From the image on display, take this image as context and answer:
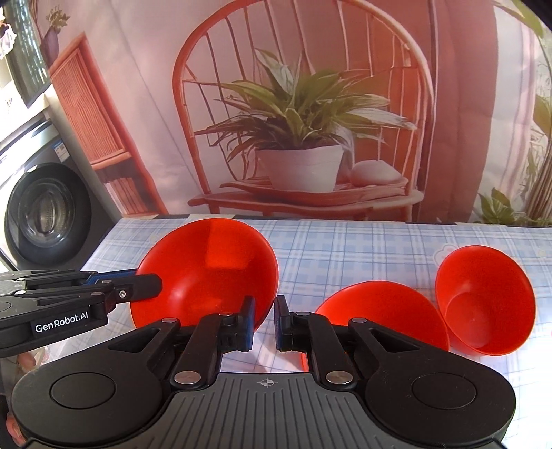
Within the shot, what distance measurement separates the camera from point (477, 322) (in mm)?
190

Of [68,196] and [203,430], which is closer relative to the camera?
[203,430]

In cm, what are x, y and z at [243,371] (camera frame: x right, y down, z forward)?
(-2.0, 12.8, 23.2)

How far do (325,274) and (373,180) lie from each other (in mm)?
219

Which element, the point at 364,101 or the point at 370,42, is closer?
the point at 370,42

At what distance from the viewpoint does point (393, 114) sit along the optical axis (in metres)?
0.31

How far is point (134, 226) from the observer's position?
48.7cm

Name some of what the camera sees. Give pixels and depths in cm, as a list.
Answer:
- washing machine [41, 214]: 100.3 cm

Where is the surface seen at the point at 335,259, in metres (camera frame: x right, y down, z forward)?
(0.088, 0.022, 0.308)

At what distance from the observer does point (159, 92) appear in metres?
0.37

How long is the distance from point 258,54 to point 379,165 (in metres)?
0.26

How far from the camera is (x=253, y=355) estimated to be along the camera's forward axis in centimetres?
24.3

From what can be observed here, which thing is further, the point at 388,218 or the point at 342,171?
the point at 388,218

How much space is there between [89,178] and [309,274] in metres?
1.37

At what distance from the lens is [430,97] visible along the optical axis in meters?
0.27

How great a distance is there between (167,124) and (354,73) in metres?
0.34

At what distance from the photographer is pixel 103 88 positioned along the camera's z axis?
373 millimetres

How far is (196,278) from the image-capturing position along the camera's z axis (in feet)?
0.67
